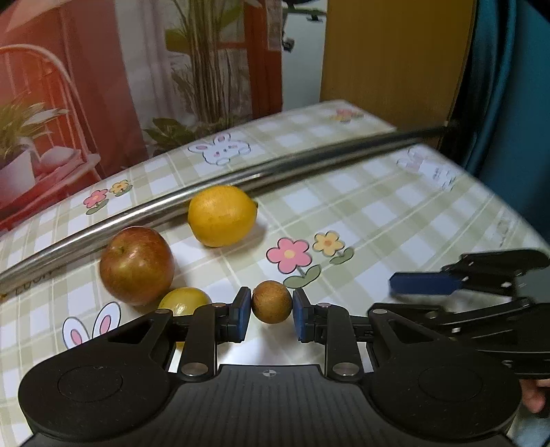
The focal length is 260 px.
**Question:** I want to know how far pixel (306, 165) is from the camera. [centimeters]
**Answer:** 30.4 centimetres from the camera.

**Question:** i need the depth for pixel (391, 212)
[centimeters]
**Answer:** Roughly 27.6 centimetres.

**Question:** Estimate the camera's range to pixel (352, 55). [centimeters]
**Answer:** 43.1 centimetres, roughly.

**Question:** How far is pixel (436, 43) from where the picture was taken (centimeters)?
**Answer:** I'd estimate 32.9 centimetres.

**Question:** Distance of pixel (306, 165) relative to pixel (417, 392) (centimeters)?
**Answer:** Best guess: 28.5 centimetres.

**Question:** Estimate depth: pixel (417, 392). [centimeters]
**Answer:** That's 4.5 centimetres.

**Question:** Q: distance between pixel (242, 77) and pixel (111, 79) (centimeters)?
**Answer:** They're about 30.5 centimetres apart.

